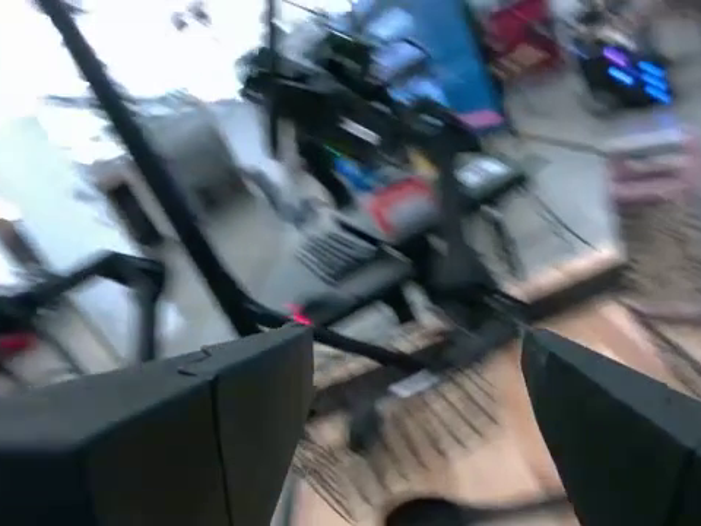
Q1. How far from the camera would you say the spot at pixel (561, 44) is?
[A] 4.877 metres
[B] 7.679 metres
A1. [A]

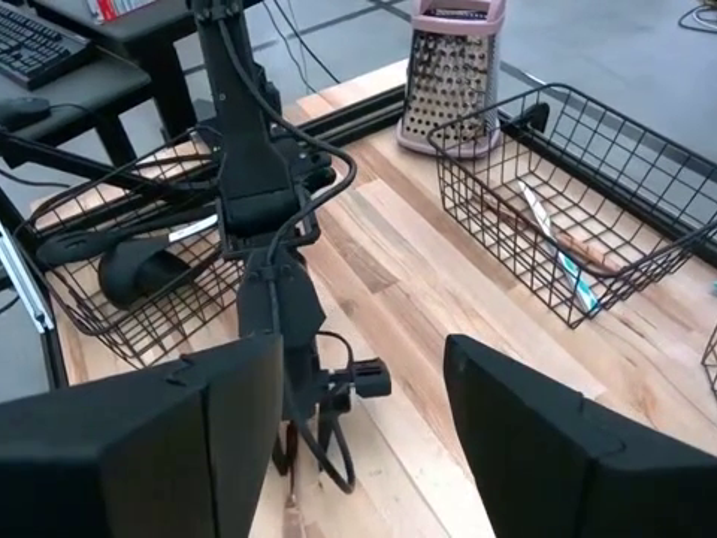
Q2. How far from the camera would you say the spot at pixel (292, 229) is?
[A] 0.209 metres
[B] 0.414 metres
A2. [B]

